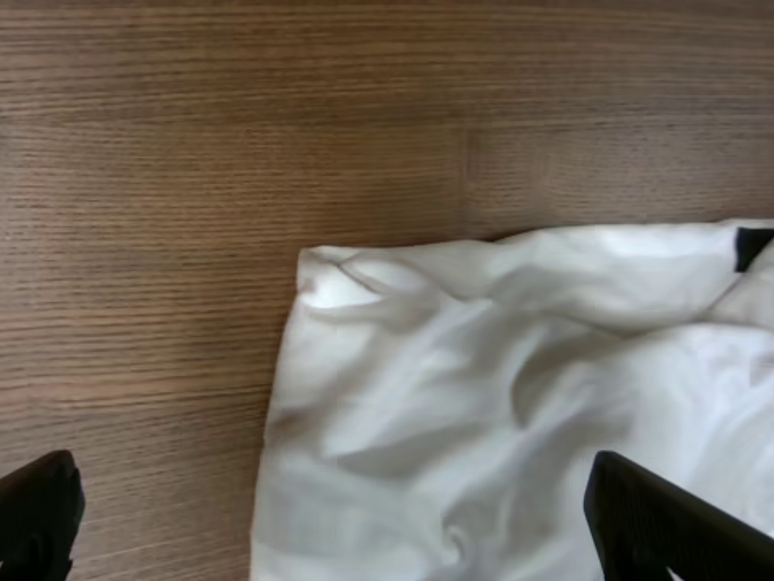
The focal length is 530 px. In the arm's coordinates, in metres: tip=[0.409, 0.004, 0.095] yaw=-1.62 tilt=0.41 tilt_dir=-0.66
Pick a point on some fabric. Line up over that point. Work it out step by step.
Fabric: pixel (489, 360)
Going straight down, the gripper lands at: (268, 345)
Gap right in the picture ~ 0.092 m
Gap up in the picture ~ -0.011 m
Picture right, in the arm's axes = (cos(yaw), sin(yaw)) = (cos(-1.62), sin(-1.62)) = (-0.049, -0.999)
Picture up, in the arm's axes = (-sin(yaw), cos(yaw)) = (0.999, -0.049)
Move = gap right * picture right + gap up * picture up = 0.092 * (-0.049, -0.999) + (-0.011) * (0.999, -0.049) = (-0.015, -0.091) m
New position = tip + move = (0.409, 0.004) + (-0.015, -0.091) = (0.394, -0.087) m
Length of the move = sqrt((-0.015)**2 + (-0.091)**2) = 0.092 m
Lined up already (within 0.02 m)? 0.092 >= 0.02, so no
